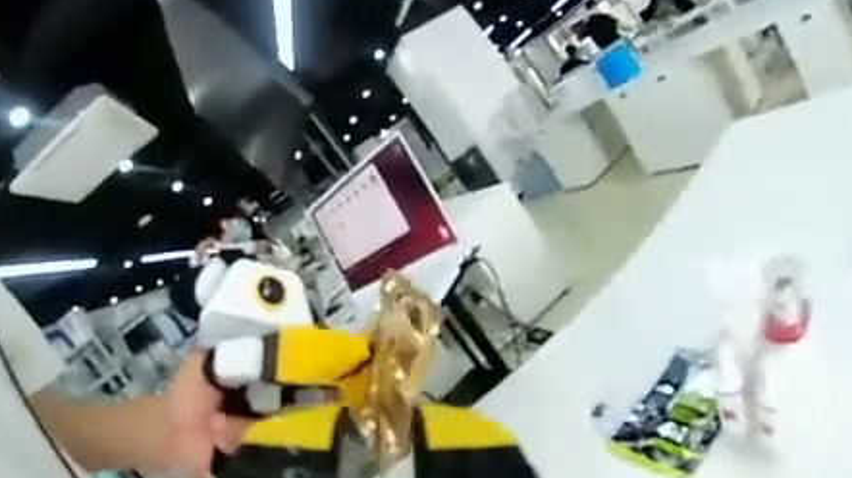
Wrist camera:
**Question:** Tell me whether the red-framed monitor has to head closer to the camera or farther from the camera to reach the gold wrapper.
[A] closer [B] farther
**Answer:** A

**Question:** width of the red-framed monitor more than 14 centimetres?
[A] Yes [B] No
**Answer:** A

